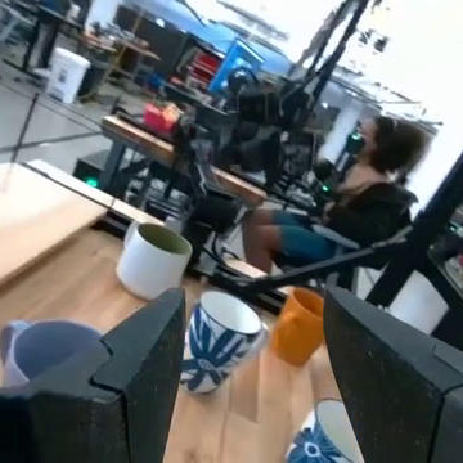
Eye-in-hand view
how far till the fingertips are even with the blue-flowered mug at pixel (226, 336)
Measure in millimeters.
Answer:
291
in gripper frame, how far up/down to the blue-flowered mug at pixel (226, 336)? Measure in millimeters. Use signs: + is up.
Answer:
-203
